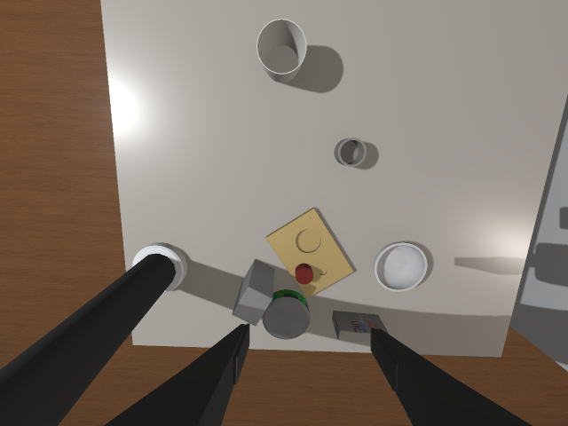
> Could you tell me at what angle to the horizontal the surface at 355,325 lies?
90°.
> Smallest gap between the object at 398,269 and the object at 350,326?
65 mm.
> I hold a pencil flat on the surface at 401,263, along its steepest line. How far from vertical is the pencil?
89°.
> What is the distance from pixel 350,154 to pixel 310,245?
169 mm.
